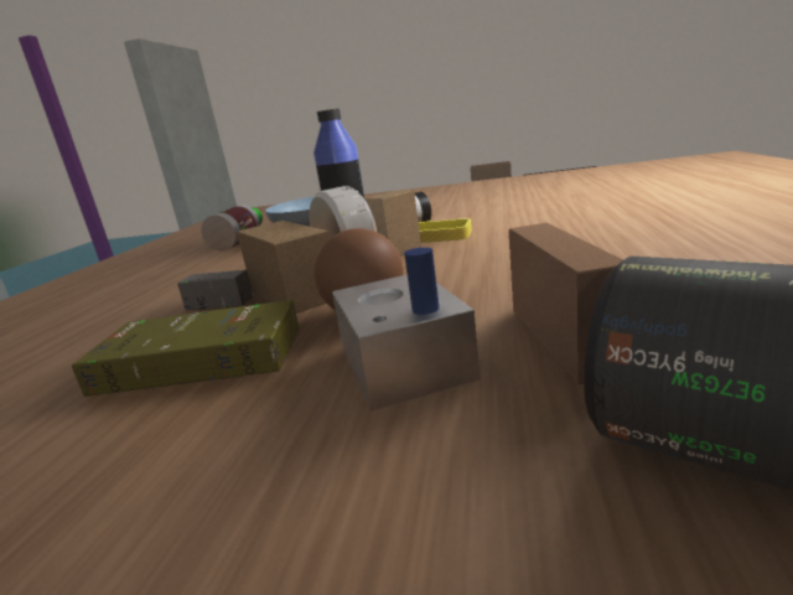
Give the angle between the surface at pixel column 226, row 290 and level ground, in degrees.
90°
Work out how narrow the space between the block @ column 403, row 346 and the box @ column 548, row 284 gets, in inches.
1.8 inches
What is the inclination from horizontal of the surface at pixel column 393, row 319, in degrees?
1°
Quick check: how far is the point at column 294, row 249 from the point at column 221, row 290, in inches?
3.8 inches
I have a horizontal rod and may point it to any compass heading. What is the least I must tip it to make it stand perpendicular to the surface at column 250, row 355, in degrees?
0°
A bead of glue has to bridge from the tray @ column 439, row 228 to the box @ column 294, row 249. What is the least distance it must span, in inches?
5.6 inches
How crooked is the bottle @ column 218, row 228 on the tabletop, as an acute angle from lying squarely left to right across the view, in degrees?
80°
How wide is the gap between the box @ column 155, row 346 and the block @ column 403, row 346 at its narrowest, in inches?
1.5 inches
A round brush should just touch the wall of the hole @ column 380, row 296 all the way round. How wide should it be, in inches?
1.1 inches
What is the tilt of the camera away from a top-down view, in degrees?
70°
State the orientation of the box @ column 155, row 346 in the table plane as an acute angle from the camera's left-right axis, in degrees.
1°
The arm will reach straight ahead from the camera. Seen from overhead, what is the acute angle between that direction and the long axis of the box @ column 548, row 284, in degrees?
2°
